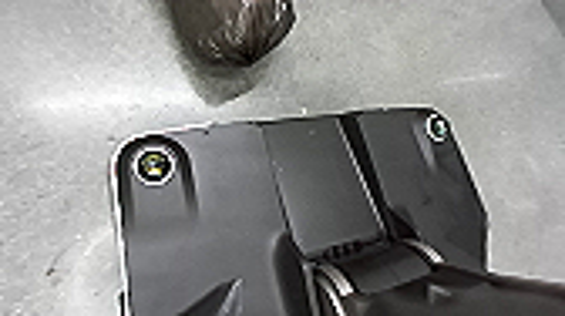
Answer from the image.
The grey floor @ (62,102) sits 68.2 cm from the camera.
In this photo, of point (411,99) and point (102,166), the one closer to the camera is point (102,166).
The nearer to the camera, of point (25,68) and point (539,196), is point (25,68).
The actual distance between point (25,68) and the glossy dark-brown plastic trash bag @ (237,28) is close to 47.9 cm.
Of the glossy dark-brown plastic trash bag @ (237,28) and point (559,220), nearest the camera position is the glossy dark-brown plastic trash bag @ (237,28).
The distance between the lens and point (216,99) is 79.9 cm.
